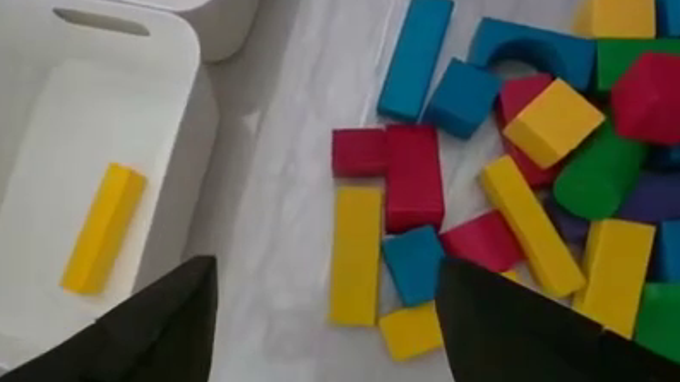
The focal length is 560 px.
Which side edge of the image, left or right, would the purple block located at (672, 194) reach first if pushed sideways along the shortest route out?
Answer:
Right
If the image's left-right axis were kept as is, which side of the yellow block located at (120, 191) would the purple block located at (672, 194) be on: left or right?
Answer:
Right
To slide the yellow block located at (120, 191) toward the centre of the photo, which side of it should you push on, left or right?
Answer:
Left
